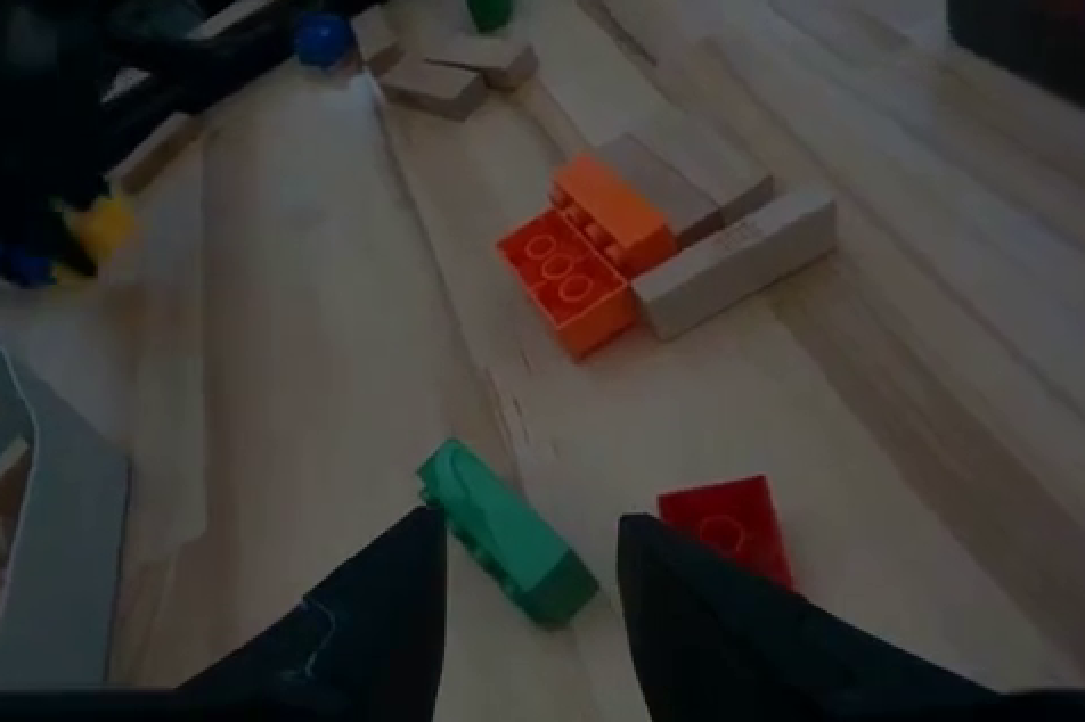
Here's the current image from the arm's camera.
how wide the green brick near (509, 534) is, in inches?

1.0

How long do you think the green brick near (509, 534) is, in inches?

2.7

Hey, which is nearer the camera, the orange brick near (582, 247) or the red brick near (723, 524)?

red brick

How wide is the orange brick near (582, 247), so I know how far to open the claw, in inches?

1.2

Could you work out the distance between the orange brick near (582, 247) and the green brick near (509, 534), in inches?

5.2

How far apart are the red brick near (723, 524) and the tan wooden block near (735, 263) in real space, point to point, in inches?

4.1

